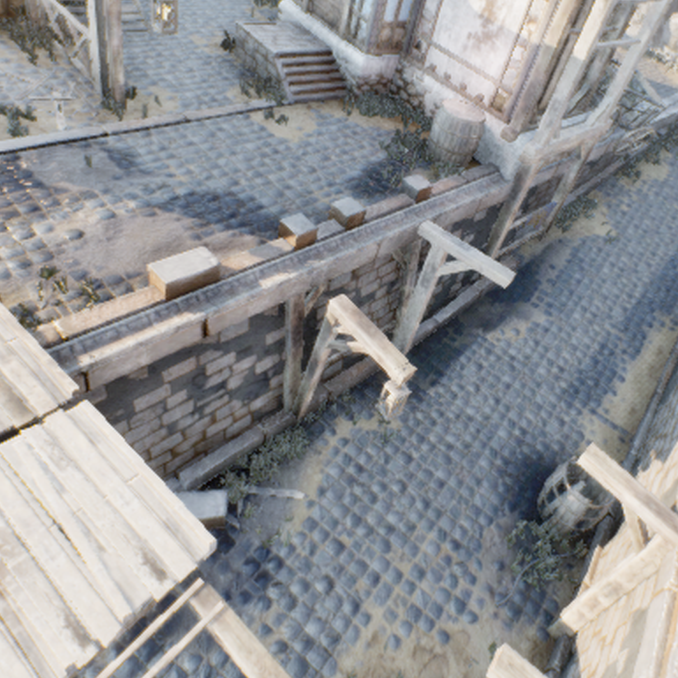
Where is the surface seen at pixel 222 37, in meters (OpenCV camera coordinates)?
(-2.73, -7.21, 13.12)

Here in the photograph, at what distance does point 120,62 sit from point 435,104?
20.4ft

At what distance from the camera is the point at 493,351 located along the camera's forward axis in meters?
12.3

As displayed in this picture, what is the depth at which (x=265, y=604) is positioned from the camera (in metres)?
8.51

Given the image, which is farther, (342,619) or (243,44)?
(243,44)

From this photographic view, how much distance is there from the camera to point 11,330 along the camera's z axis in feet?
21.2

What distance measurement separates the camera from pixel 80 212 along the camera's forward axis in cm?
821

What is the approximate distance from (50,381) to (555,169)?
10913mm

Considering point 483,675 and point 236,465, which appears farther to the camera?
point 236,465

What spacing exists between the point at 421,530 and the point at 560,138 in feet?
26.2

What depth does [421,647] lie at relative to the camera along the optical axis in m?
8.44

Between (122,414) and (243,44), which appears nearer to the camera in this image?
(122,414)

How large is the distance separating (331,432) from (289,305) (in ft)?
9.60

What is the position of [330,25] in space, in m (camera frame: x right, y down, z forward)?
(-0.19, -7.20, 12.25)

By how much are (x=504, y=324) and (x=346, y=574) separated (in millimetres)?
6519

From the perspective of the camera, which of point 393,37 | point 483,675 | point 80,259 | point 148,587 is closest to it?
point 148,587

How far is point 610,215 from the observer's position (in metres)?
15.2

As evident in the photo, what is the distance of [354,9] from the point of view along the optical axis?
11480mm

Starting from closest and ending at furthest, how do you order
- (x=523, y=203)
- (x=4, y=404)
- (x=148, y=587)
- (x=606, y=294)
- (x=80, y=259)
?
(x=148, y=587) → (x=4, y=404) → (x=80, y=259) → (x=523, y=203) → (x=606, y=294)

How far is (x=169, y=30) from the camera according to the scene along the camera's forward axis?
823 centimetres

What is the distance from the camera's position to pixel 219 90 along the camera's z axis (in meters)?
11.3

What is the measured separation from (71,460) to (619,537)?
7.91 metres

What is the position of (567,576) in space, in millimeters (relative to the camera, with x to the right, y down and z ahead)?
(3798, 3845, 9352)
